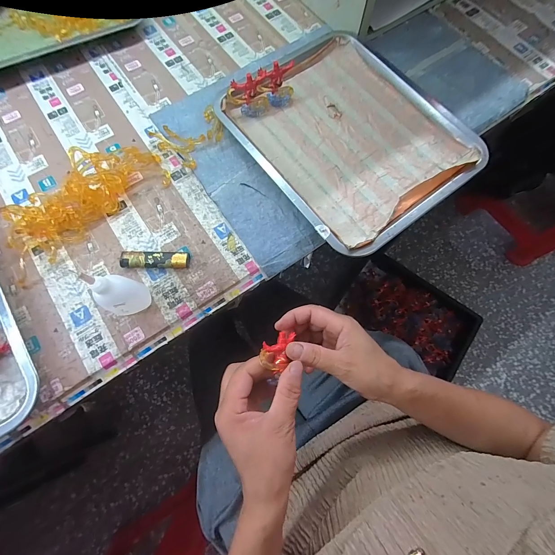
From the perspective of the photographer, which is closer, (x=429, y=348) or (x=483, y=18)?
(x=483, y=18)

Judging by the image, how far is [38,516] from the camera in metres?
0.820

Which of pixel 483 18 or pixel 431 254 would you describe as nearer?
pixel 483 18

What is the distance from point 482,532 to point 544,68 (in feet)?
2.100

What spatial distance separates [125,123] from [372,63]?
37.5 cm

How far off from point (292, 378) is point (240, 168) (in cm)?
27.9

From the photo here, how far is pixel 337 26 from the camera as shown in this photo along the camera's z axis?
0.456 metres

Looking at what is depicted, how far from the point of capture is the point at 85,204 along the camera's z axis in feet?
1.142

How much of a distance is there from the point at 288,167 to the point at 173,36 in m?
0.312

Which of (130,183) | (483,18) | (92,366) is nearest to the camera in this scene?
(92,366)

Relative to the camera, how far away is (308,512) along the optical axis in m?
0.313

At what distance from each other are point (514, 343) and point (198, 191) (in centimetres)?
117.4

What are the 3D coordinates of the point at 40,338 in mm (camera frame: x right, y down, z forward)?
(-261, 67, 315)

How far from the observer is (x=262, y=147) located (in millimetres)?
394

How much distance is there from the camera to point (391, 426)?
37.0 cm

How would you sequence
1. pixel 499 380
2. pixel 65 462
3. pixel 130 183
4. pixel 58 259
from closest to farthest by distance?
pixel 58 259 < pixel 130 183 < pixel 65 462 < pixel 499 380

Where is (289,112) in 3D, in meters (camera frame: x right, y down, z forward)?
(0.017, -0.239, 0.415)

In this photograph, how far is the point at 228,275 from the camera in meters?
0.345

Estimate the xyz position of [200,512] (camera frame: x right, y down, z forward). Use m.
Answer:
(-0.114, 0.347, 0.424)

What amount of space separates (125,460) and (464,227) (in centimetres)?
145.9

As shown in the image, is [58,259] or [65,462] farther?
[65,462]

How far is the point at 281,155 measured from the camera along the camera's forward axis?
0.393 metres

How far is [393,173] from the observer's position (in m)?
0.387
